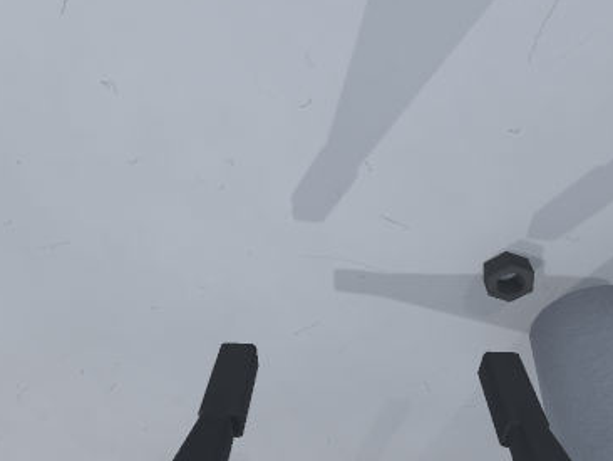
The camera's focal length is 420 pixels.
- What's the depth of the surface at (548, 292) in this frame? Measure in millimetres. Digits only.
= 159
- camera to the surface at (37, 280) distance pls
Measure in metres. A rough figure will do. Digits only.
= 0.19
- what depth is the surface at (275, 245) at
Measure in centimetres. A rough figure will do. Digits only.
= 16
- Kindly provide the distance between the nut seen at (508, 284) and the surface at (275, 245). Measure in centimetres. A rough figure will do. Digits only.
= 9
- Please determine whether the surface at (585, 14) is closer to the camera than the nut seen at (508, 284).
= Yes.
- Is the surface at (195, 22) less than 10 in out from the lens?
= Yes.
